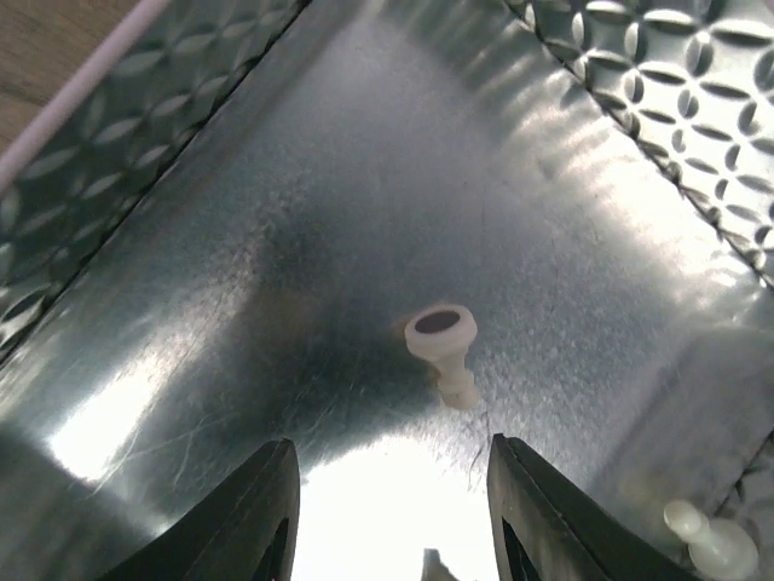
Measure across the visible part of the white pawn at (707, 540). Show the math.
Actual size ≈ 1.5 cm
Edges: (689, 553), (733, 523)
Size in the image = √((733 − 689)² + (553 − 523)²) = 53 px
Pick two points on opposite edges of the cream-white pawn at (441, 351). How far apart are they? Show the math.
Actual size ≈ 2.3 cm
Edges: (440, 305), (442, 397)
Size in the image = √((442 − 440)² + (397 − 305)²) = 92 px
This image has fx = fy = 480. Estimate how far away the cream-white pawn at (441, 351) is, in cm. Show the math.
Distance from the camera = focal length × actual size ÷ size in the image = 480 × 2.3 ÷ 92 = 12.0 cm
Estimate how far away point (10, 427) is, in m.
0.098
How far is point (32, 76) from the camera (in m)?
0.095
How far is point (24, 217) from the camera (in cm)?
6.6
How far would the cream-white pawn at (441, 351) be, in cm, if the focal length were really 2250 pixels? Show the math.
Distance from the camera = focal length × actual size ÷ size in the image = 2250 × 2.3 ÷ 92 = 56.2 cm
